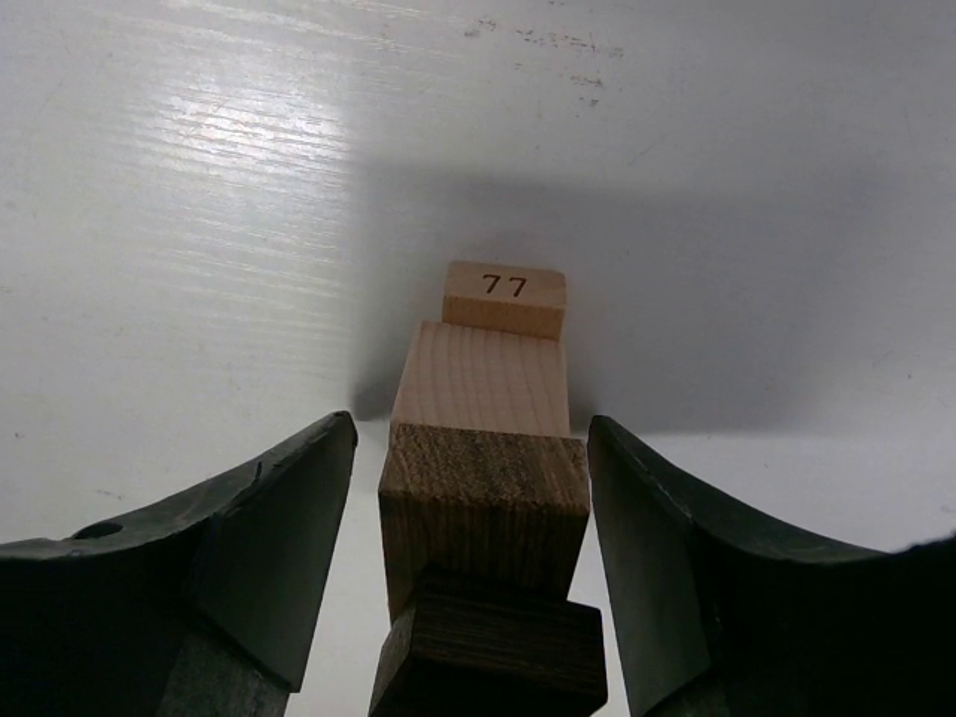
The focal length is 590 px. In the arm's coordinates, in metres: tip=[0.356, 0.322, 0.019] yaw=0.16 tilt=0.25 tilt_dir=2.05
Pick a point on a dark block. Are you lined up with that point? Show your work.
Dark block: pixel (493, 657)
Going straight down, the gripper lands at: (470, 419)
Gap right in the image: about 0.012 m
Gap up in the image: about 0.020 m, after correcting for the viewing angle (in raw pixels, the point is below the landing spot)
Image right, in the arm's axes = (cos(yaw), sin(yaw)) = (cos(0.16), sin(0.16)) = (0.987, 0.159)
Image up, in the arm's axes = (-sin(yaw), cos(yaw)) = (-0.159, 0.987)
Move = gap right * image right + gap up * image up = 0.012 * (0.987, 0.159) + 0.020 * (-0.159, 0.987) = (0.009, 0.022) m
Goal = tip + move = (0.356, 0.322) + (0.009, 0.022) = (0.365, 0.344) m
Length of the move = sqrt(0.009^2 + 0.022^2) = 0.024 m
Lined up (within 0.02 m)? 0.024 >= 0.02, so no
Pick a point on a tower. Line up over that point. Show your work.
Tower: pixel (486, 501)
Going straight down, the gripper lands at: (470, 419)
Gap right in the image: about 0.010 m
Gap up in the image: about 0.040 m, after correcting for the viewing angle (in raw pixels, the point is below the landing spot)
Image right, in the arm's axes = (cos(yaw), sin(yaw)) = (cos(0.16), sin(0.16)) = (0.987, 0.159)
Image up, in the arm's axes = (-sin(yaw), cos(yaw)) = (-0.159, 0.987)
Move = gap right * image right + gap up * image up = 0.010 * (0.987, 0.159) + 0.040 * (-0.159, 0.987) = (0.004, 0.041) m
Goal = tip + move = (0.356, 0.322) + (0.004, 0.041) = (0.360, 0.363) m
Length of the move = sqrt(0.004^2 + 0.041^2) = 0.041 m
Lined up before the move (within 0.02 m)? 0.041 >= 0.02, so no
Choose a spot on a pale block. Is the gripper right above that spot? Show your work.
Pale block: pixel (481, 381)
Going straight down, the gripper lands at: (470, 419)
Gap right in the image: about 0.006 m
Gap up in the image: about 0.039 m
Image right, in the arm's axes = (cos(yaw), sin(yaw)) = (cos(0.16), sin(0.16)) = (0.987, 0.159)
Image up, in the arm's axes = (-sin(yaw), cos(yaw)) = (-0.159, 0.987)
Move = gap right * image right + gap up * image up = 0.006 * (0.987, 0.159) + 0.039 * (-0.159, 0.987) = (0.000, 0.039) m
Goal = tip + move = (0.356, 0.322) + (0.000, 0.039) = (0.356, 0.361) m
Length of the move = sqrt(0.000^2 + 0.039^2) = 0.039 m
Lined up (within 0.02 m)? 0.039 >= 0.02, so no
